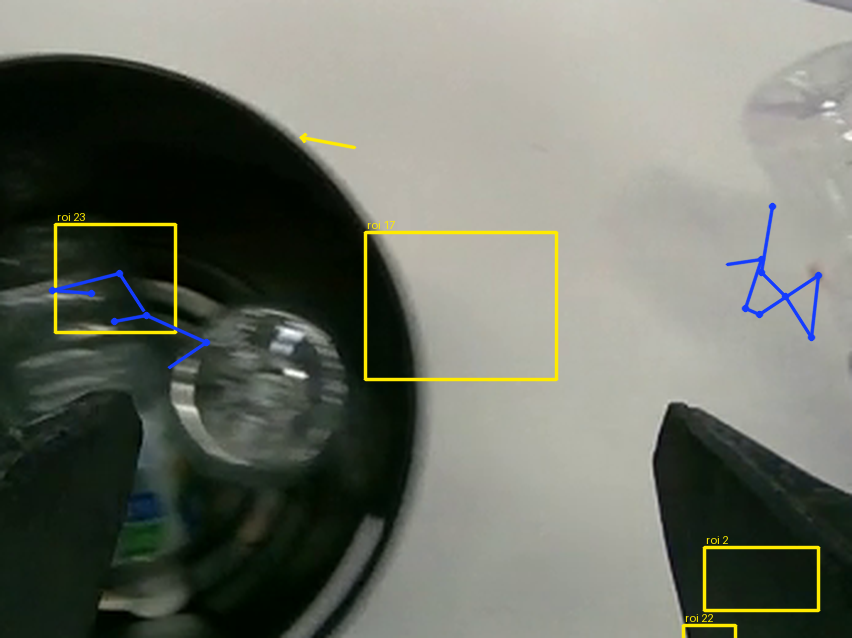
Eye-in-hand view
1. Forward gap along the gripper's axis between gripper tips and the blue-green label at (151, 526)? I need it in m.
About 0.103 m.
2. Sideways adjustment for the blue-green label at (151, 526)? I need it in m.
0.113 m left.
